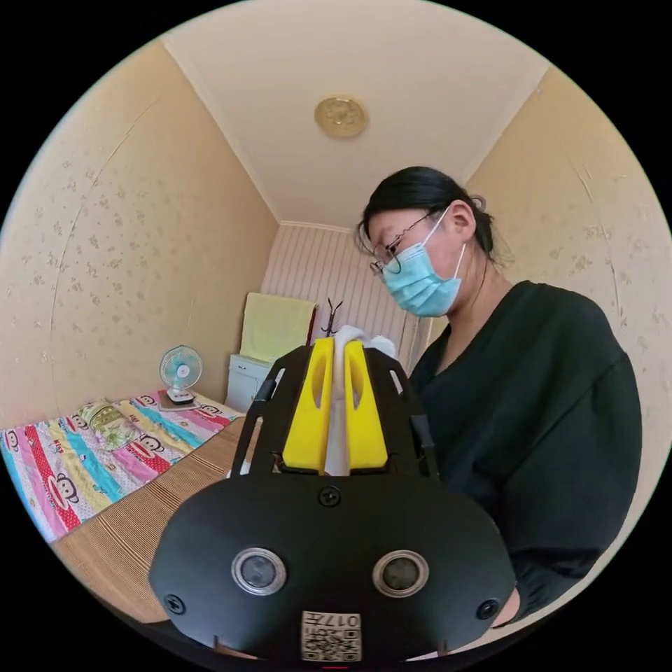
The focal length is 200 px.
- For this photo, is the spot at pixel x=231, y=351 or the spot at pixel x=176, y=393 closer to the camera?
- The spot at pixel x=176, y=393.
- For this photo, is the spot at pixel x=297, y=460 or the spot at pixel x=321, y=253 closer to the camera?
- The spot at pixel x=297, y=460.
- For this photo, is the spot at pixel x=197, y=281 or the spot at pixel x=220, y=395 closer to the camera?
- The spot at pixel x=197, y=281.
